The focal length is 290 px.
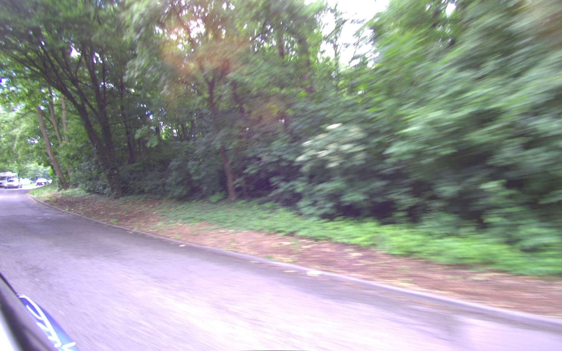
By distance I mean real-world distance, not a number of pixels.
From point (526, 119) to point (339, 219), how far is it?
3861 mm

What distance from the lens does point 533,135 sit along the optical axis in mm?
4596

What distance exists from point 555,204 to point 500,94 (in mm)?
1775

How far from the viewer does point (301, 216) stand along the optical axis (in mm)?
7385

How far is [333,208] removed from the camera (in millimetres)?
6432

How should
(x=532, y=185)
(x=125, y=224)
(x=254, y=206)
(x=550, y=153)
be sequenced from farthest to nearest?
1. (x=125, y=224)
2. (x=254, y=206)
3. (x=532, y=185)
4. (x=550, y=153)

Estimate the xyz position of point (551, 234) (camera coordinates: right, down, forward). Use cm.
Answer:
(358, 76, 381)

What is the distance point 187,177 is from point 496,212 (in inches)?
435

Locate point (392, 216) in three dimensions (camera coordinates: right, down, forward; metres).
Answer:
(2.44, 0.87, 6.13)

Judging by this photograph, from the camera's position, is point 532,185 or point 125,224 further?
point 125,224

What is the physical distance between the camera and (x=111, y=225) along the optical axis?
998 cm

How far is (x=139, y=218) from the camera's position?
10337 millimetres

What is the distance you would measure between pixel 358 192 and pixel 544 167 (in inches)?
113

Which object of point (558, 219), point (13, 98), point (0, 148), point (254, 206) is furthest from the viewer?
point (0, 148)

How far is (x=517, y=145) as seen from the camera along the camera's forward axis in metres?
4.34

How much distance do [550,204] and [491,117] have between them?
1.53 metres

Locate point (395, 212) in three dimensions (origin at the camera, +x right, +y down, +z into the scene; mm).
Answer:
(2612, 817, 6395)

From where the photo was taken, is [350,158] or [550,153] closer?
[550,153]

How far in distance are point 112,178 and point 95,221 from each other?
4.57m

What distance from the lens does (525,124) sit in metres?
4.13

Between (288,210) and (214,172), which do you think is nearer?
(288,210)

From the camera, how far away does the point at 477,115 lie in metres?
4.45

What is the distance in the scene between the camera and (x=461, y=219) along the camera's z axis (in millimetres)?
4912
